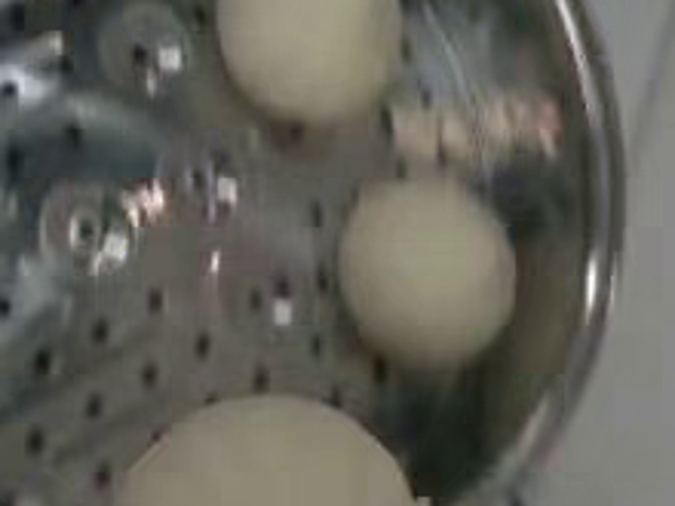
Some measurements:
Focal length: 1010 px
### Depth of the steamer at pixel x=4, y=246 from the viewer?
Measured from the camera, the steamer at pixel x=4, y=246 is 13.6 inches away.

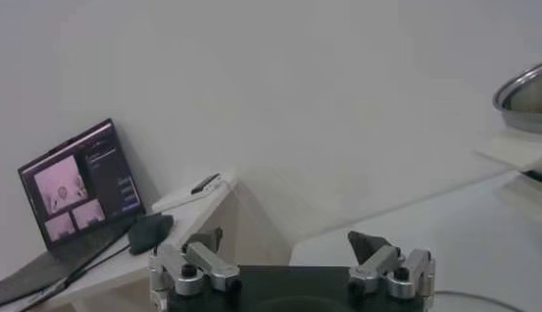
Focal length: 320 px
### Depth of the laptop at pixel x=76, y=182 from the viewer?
Measured from the camera, the laptop at pixel x=76, y=182 is 32.9 inches away.

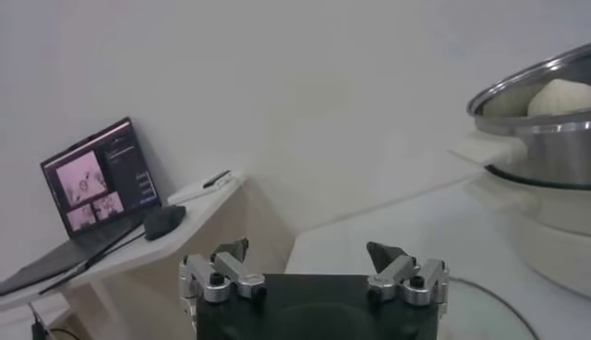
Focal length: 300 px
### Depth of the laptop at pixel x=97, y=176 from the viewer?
Measured from the camera, the laptop at pixel x=97, y=176 is 33.1 inches away.

